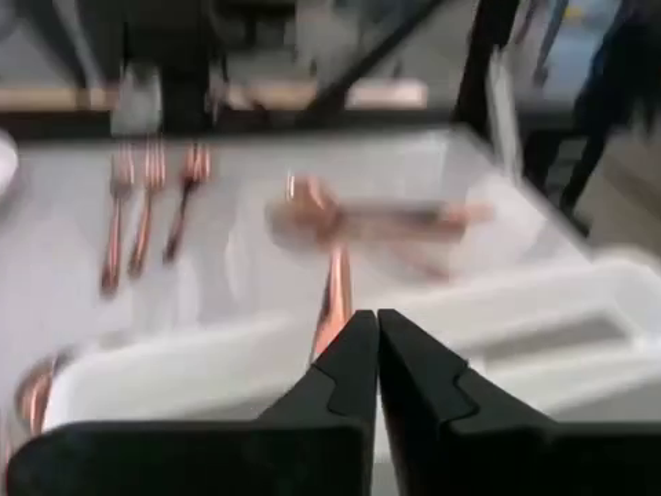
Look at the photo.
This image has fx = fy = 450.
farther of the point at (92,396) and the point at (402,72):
the point at (402,72)
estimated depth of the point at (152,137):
20 inches
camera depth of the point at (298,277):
14 inches
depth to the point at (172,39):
18 inches
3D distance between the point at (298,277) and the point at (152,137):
11 inches
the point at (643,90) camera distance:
23 inches
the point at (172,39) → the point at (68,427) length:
20 inches
